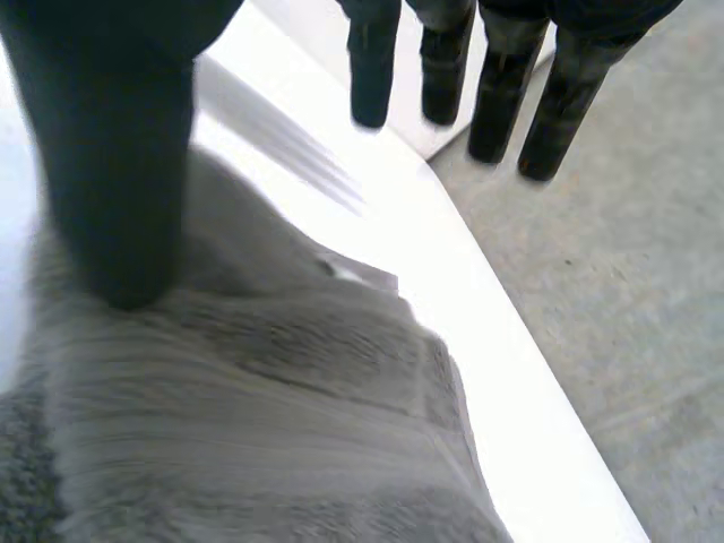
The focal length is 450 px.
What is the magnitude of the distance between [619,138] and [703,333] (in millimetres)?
309

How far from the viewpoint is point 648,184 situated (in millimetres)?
609

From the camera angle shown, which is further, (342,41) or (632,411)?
(342,41)

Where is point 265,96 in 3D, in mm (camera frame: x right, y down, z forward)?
(-85, -157, 408)

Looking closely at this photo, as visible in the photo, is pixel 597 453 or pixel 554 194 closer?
pixel 597 453

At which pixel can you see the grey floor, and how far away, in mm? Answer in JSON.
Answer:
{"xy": [634, 283], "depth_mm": 578}

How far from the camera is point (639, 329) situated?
1.816ft

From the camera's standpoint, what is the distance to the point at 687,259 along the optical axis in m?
0.546

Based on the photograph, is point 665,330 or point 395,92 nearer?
point 665,330

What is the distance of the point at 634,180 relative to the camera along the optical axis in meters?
0.624

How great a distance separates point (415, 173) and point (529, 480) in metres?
0.500

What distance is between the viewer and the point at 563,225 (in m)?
0.671

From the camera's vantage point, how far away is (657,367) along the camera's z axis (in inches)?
20.73

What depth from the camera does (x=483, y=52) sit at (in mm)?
761

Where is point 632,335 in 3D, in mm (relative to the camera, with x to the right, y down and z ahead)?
(346, 85, 556)

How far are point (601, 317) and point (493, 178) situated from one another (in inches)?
12.34

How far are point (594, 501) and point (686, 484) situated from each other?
5.21 inches

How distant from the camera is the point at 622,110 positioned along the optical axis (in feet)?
2.213

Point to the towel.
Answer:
(283,442)
